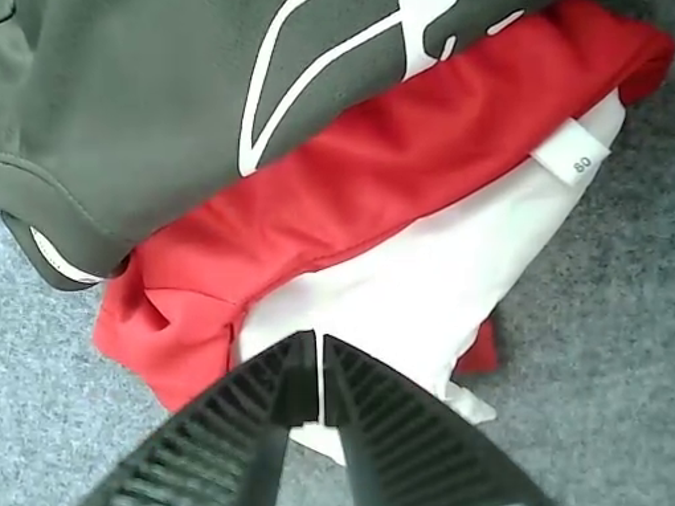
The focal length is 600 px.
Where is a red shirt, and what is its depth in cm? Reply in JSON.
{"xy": [393, 179], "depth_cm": 17.8}
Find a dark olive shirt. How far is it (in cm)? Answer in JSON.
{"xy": [196, 73], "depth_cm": 16.6}
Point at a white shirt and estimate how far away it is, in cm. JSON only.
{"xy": [408, 285], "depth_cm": 19.0}
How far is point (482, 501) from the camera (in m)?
0.081
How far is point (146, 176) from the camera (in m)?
0.174
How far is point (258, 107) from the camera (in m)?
0.162
